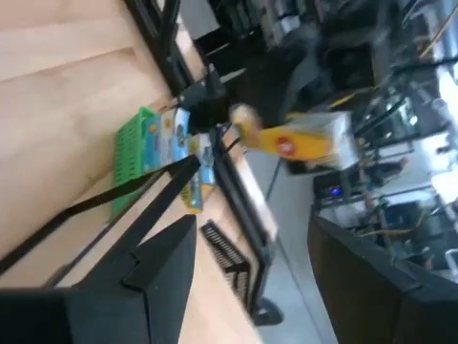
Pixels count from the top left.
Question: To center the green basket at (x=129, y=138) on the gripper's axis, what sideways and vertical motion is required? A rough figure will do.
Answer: left by 0.14 m / down by 0.04 m

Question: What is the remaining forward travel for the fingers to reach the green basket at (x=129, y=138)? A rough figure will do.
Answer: approx. 0.29 m

